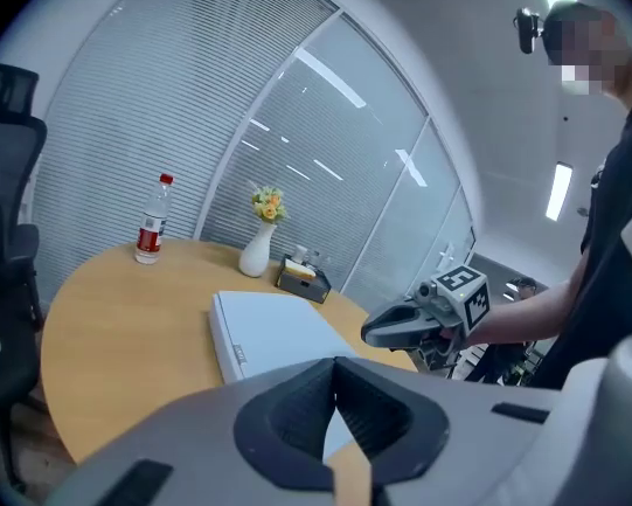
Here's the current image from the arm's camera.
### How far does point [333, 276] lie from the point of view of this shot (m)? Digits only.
1.32

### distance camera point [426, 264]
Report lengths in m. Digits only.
1.99

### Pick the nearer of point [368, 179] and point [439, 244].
point [368, 179]

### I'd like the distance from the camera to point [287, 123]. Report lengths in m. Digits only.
0.82

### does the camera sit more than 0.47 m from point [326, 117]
yes

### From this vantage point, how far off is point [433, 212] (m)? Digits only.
1.68

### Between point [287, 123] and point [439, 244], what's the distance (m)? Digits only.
2.20

